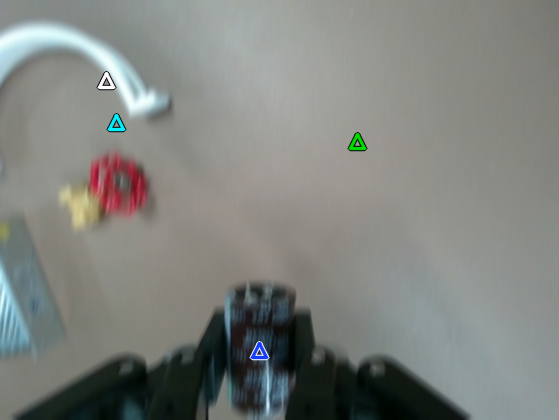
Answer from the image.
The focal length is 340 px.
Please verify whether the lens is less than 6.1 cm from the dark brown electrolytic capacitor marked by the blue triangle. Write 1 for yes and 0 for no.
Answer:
0
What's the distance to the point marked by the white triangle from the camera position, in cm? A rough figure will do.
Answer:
30
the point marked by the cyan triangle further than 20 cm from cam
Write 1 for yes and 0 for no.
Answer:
1
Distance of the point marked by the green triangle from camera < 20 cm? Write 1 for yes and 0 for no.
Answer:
0
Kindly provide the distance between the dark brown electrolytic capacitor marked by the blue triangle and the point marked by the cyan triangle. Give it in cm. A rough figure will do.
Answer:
26
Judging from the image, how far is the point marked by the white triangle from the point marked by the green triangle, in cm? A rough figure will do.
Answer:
23
